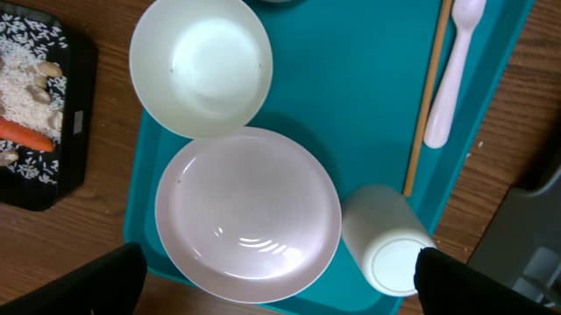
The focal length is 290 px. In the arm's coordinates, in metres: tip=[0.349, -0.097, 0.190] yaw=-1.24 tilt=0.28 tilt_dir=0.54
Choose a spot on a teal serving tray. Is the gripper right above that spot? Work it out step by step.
Teal serving tray: pixel (353, 45)
Where the gripper would land: (292, 158)
Offset right in the picture ≈ 0.054 m
Offset up in the picture ≈ 0.105 m
Picture right, in the arm's axes = (cos(yaw), sin(yaw)) = (cos(-1.24), sin(-1.24)) = (0.325, -0.946)
Picture up, in the arm's axes = (-sin(yaw), cos(yaw)) = (0.946, 0.325)
Move = offset right × picture right + offset up × picture up = 0.054 × (0.325, -0.946) + 0.105 × (0.946, 0.325) = (0.117, -0.017) m
Goal = tip + move = (0.349, -0.097) + (0.117, -0.017) = (0.466, -0.114) m
Distance to move = √(0.117² + (-0.017)²) = 0.118 m
Lined up (within 0.02 m)? 0.118 ≥ 0.02, so no
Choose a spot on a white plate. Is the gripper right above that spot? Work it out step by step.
White plate: pixel (248, 208)
Where the gripper would land: (292, 158)
Offset right in the picture ≈ -0.045 m
Offset up in the picture ≈ -0.057 m
Picture right, in the arm's axes = (cos(yaw), sin(yaw)) = (cos(-1.24), sin(-1.24)) = (0.325, -0.946)
Picture up, in the arm's axes = (-sin(yaw), cos(yaw)) = (0.946, 0.325)
Move = offset right × picture right + offset up × picture up = -0.045 × (0.325, -0.946) + (-0.057) × (0.946, 0.325) = (-0.069, 0.024) m
Goal = tip + move = (0.349, -0.097) + (-0.069, 0.024) = (0.280, -0.073) m
Distance to move = √((-0.069)² + 0.024²) = 0.073 m
Lined up (within 0.02 m)? 0.073 ≥ 0.02, so no
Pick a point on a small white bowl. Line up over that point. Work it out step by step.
Small white bowl: pixel (202, 56)
Where the gripper would land: (292, 158)
Offset right in the picture ≈ -0.087 m
Offset up in the picture ≈ 0.095 m
Picture right, in the arm's axes = (cos(yaw), sin(yaw)) = (cos(-1.24), sin(-1.24)) = (0.325, -0.946)
Picture up, in the arm's axes = (-sin(yaw), cos(yaw)) = (0.946, 0.325)
Move = offset right × picture right + offset up × picture up = -0.087 × (0.325, -0.946) + 0.095 × (0.946, 0.325) = (0.062, 0.113) m
Goal = tip + move = (0.349, -0.097) + (0.062, 0.113) = (0.411, 0.016) m
Distance to move = √(0.062² + 0.113²) = 0.129 m
Lined up before moving (within 0.02 m)? 0.129 ≥ 0.02, so no
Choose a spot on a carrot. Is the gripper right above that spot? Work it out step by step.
Carrot: pixel (24, 136)
Where the gripper would land: (292, 158)
Offset right in the picture ≈ -0.272 m
Offset up in the picture ≈ 0.016 m
Picture right, in the arm's axes = (cos(yaw), sin(yaw)) = (cos(-1.24), sin(-1.24)) = (0.325, -0.946)
Picture up, in the arm's axes = (-sin(yaw), cos(yaw)) = (0.946, 0.325)
Move = offset right × picture right + offset up × picture up = -0.272 × (0.325, -0.946) + 0.016 × (0.946, 0.325) = (-0.073, 0.263) m
Goal = tip + move = (0.349, -0.097) + (-0.073, 0.263) = (0.276, 0.166) m
Distance to move = √((-0.073)² + 0.263²) = 0.273 m
Lined up (within 0.02 m)? 0.273 ≥ 0.02, so no
